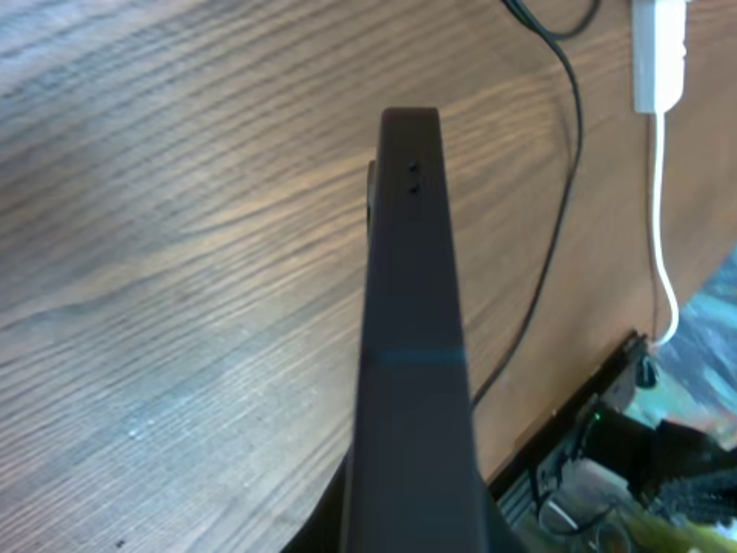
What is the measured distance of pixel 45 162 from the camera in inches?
8.51

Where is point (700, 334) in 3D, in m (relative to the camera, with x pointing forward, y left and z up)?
(1.003, -0.715, -0.124)

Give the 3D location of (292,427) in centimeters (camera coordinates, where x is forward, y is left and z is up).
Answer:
(32.7, 4.8, -9.7)

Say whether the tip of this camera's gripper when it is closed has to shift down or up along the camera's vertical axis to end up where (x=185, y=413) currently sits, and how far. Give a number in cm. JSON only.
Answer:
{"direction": "down", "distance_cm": 4.1}

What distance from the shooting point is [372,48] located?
0.290 meters

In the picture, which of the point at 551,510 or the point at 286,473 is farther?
the point at 551,510

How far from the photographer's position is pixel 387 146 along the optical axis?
0.111 meters

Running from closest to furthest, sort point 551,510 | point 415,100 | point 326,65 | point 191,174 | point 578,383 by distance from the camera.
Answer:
point 191,174 → point 326,65 → point 415,100 → point 551,510 → point 578,383

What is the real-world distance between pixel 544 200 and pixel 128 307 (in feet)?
1.087

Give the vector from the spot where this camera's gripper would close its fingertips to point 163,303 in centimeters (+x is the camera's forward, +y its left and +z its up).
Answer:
(16.4, 11.0, 2.0)

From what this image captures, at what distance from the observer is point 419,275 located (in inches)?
3.14

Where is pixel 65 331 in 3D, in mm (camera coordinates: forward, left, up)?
(237, 135, -25)

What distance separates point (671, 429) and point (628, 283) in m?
0.182

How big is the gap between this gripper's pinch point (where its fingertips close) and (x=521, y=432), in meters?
0.458

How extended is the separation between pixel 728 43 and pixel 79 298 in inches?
28.91

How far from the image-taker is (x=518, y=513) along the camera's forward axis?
61 mm

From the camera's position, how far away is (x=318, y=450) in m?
0.346

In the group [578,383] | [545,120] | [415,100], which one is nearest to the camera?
[415,100]

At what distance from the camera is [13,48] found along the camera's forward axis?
0.202 m

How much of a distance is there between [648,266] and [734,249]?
42.2cm

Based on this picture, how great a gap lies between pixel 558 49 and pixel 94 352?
1.225 ft

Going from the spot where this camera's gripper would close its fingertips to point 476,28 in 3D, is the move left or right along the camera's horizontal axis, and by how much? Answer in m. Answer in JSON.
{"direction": "right", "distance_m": 0.065}

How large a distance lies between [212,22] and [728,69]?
66.1 centimetres

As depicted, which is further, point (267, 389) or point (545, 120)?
point (545, 120)

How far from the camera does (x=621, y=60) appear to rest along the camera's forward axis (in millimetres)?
442

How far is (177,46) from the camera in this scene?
0.762 feet

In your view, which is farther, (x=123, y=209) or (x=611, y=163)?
(x=611, y=163)
